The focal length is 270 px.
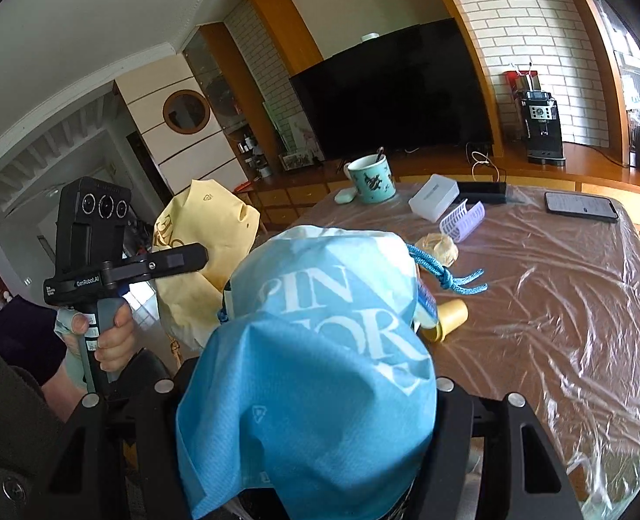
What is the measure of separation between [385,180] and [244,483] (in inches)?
20.42

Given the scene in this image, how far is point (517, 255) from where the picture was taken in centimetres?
26.2

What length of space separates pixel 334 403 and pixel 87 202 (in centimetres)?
26.0

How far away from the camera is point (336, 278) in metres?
0.09

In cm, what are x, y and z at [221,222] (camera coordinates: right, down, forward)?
(-7.0, -2.7, 18.3)

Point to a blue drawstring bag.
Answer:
(317, 367)

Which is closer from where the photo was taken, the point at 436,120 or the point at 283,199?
the point at 436,120

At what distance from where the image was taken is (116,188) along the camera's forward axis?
0.21 meters

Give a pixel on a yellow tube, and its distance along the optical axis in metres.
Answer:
[446,318], 0.217 metres

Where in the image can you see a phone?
[579,205]

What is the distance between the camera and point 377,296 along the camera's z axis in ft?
0.29

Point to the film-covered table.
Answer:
[556,323]

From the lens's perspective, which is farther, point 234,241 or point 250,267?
point 234,241

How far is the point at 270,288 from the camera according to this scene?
8.6 centimetres

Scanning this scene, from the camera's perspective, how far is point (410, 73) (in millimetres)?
1127

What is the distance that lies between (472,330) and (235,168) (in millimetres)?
3062

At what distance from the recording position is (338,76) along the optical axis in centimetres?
137.5

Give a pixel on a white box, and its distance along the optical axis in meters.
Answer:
[433, 197], 0.389 meters

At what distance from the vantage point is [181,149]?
2.38m

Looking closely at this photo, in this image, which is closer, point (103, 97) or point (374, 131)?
point (374, 131)

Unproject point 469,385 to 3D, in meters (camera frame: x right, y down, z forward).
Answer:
(0.125, 0.102, 0.179)

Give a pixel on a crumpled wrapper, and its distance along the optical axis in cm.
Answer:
(437, 245), 30.4 cm

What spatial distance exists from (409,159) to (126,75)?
2933mm
